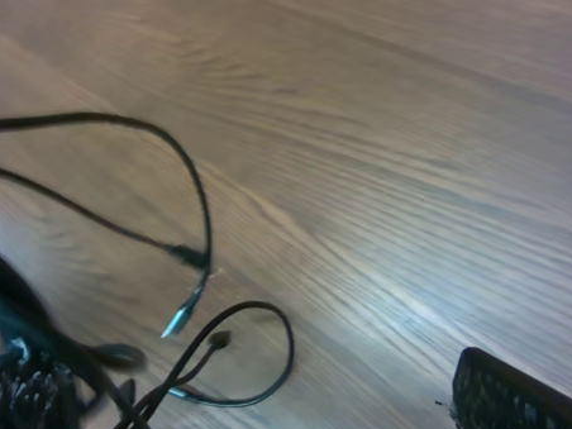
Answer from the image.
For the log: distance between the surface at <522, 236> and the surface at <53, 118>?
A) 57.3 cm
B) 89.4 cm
A) 57.3 cm
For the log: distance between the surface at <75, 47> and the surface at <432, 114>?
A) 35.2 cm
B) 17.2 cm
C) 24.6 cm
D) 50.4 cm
D) 50.4 cm
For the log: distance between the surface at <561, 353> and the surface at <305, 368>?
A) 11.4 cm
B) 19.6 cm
B) 19.6 cm
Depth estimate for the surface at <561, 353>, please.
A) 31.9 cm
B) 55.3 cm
A) 31.9 cm
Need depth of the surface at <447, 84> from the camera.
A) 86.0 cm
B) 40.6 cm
B) 40.6 cm
